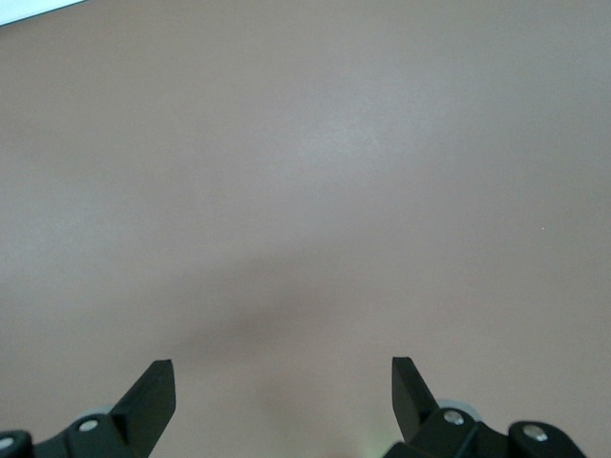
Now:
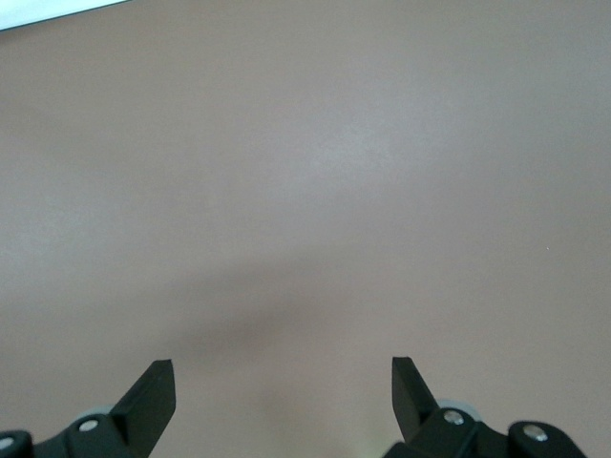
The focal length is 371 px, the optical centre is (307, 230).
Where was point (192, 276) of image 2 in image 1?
[183, 275]
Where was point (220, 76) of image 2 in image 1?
[198, 70]
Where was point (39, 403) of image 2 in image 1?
[39, 410]
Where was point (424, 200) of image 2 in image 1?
[414, 186]
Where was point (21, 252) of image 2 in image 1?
[9, 261]
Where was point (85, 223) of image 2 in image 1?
[71, 228]
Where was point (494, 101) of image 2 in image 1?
[480, 80]
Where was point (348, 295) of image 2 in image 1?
[342, 286]
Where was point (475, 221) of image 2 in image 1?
[467, 204]
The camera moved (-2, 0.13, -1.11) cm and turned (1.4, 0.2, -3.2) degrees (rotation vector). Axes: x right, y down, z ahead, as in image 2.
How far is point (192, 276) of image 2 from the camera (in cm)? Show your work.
Same point in image 1: (183, 275)
Lens distortion: small
With the camera's turn undone = (183, 275) rotated by (-1.4, -0.2, 3.2) degrees = (179, 277)
Parallax in x = 179 - 192 = -13 px
Pixels from centre = 179 - 307 = -128 px
Depth = (focal length * move right - pixels from centre * move ahead) / parallax = (371 * (-2) - (-128) * (-1.11)) / (-13) = (-742 - 142.08) / (-13) = -884.08 / (-13) = 68.0 cm
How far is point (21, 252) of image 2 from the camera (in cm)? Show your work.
Same point in image 1: (9, 261)
Lens distortion: small
With the camera's turn undone = (9, 261) rotated by (-1.4, -0.2, 3.2) degrees = (5, 253)
Parallax in x = 5 - 21 = -16 px
Pixels from centre = 5 - 307 = -302 px
Depth = (focal length * move right - pixels from centre * move ahead) / parallax = (371 * (-2) - (-302) * (-1.11)) / (-16) = (-742 - 335.22) / (-16) = -1077.22 / (-16) = 67.3 cm
